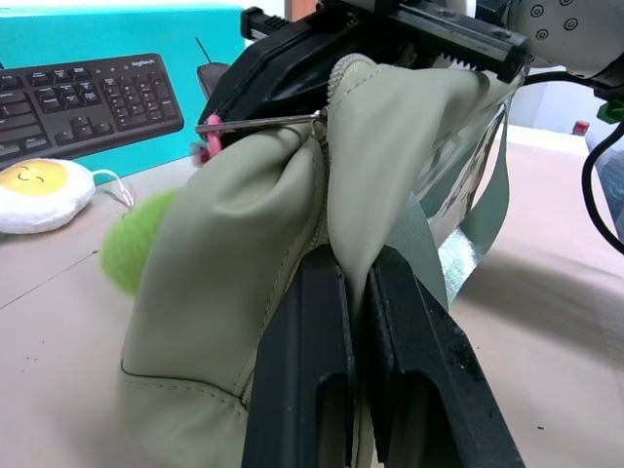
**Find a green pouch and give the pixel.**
column 253, row 284

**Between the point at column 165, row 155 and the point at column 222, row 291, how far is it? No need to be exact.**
388mm.

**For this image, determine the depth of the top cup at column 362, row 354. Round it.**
Not in view.

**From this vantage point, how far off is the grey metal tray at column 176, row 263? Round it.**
Not in view.

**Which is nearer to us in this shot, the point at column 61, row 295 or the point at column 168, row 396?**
The point at column 168, row 396.

